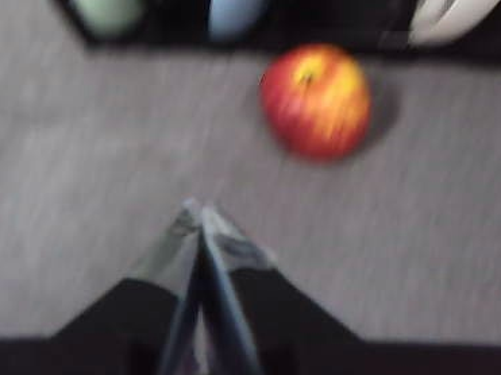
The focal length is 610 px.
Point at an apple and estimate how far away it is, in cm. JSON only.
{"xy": [316, 100], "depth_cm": 37.7}
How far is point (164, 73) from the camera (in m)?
0.55
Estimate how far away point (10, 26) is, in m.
0.70
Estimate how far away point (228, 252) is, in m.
0.11
